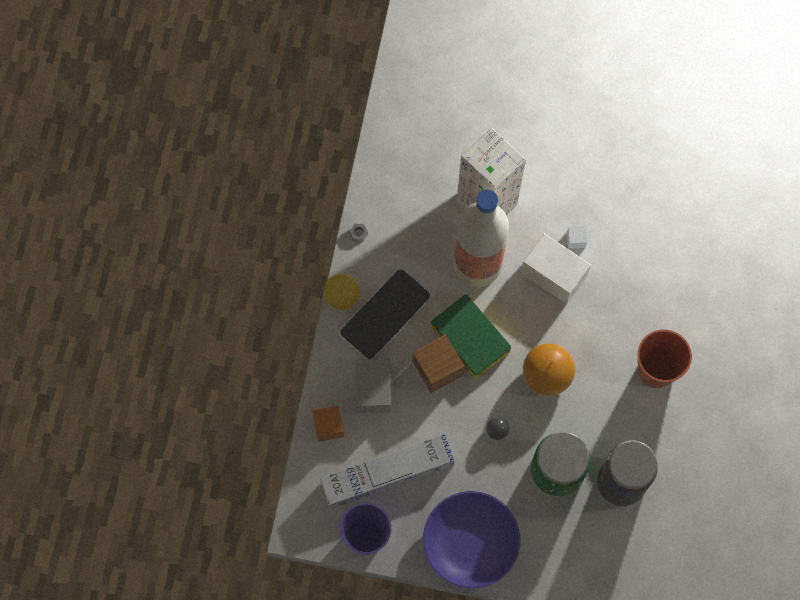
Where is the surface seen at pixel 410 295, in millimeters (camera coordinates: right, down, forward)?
(16, -7, 2811)

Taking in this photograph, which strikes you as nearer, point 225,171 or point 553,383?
point 553,383

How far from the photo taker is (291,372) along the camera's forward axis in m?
3.44

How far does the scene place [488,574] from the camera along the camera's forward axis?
2.68 metres

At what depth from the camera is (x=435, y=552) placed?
2691 mm

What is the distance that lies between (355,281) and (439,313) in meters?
0.14

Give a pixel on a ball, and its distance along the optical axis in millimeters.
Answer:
(497, 428), 2723 millimeters

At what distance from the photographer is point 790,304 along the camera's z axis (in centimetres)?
281.8

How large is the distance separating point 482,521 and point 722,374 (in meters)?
0.44

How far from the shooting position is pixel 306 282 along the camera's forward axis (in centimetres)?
348.8

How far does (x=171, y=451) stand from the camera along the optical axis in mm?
3392

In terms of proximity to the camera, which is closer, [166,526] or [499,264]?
[499,264]

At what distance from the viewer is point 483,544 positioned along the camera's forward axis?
8.873 ft

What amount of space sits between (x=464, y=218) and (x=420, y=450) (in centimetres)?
36.1

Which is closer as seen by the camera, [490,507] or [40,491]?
[490,507]

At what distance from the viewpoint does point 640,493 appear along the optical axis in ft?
8.64

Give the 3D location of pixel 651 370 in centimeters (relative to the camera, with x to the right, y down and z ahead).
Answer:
(39.0, 10.9, 278.3)

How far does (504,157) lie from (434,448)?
0.45m
